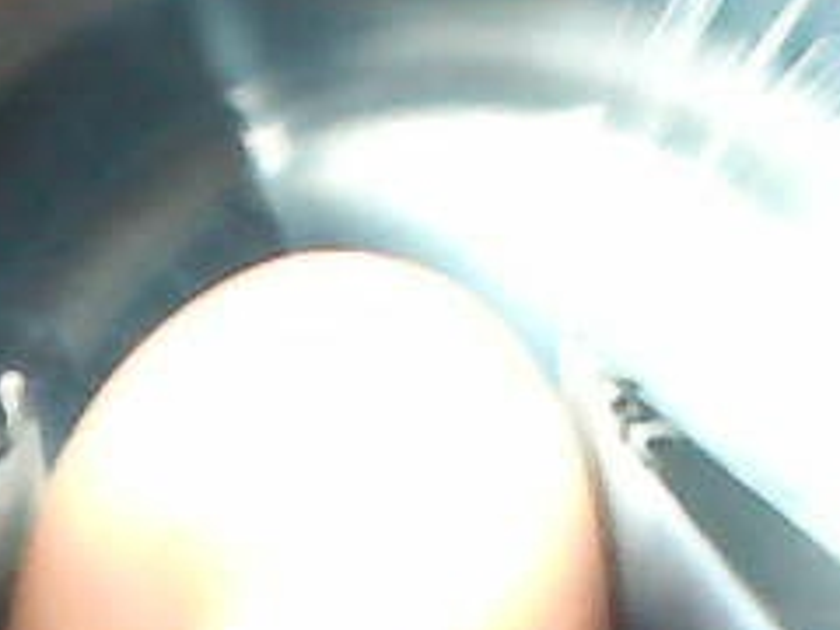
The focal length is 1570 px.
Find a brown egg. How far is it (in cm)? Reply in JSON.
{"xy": [316, 579], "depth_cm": 9.4}
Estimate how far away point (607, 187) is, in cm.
21.0
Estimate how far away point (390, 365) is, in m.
0.11
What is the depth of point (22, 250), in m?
0.20
